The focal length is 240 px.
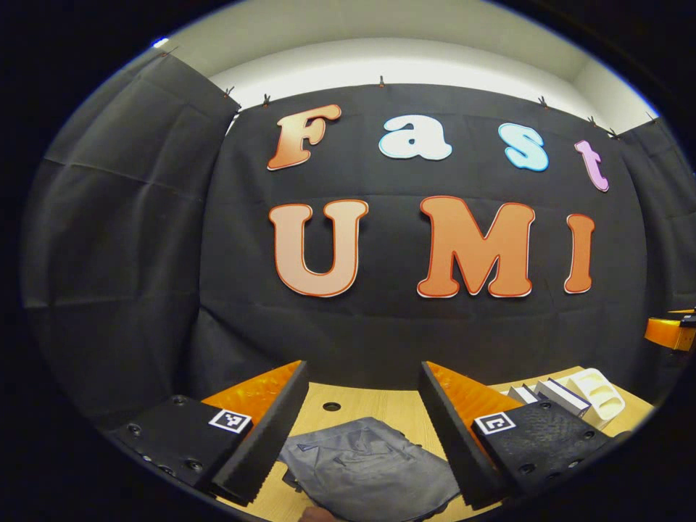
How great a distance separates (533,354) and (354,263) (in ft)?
2.58

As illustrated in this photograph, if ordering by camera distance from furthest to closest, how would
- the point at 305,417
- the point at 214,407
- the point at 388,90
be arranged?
the point at 388,90 > the point at 305,417 > the point at 214,407

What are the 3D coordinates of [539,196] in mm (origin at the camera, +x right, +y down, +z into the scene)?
(608, -242, 530)

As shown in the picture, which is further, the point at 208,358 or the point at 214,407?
the point at 208,358

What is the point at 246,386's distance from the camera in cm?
10.0

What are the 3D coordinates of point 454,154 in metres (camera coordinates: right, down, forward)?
(0.319, -0.377, 0.588)

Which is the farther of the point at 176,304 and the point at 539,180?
the point at 176,304

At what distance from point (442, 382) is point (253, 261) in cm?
72.7

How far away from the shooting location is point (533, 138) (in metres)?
0.51

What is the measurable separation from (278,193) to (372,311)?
0.52 m

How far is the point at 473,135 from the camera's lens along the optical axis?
1.869 ft

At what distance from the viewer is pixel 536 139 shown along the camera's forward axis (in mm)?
503

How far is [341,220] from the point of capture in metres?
0.67

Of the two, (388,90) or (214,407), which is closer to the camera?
(214,407)

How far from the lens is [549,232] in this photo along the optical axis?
0.53 meters

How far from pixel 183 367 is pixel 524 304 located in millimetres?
1248

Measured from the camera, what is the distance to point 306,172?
687 millimetres

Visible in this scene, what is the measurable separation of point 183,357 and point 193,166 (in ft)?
2.75

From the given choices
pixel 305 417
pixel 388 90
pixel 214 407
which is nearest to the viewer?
pixel 214 407

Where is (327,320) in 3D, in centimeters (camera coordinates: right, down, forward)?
(-6.5, 20.5, 68.8)

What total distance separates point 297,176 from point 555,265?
0.92 meters

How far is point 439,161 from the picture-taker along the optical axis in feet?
1.97

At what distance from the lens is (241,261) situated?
0.73 m
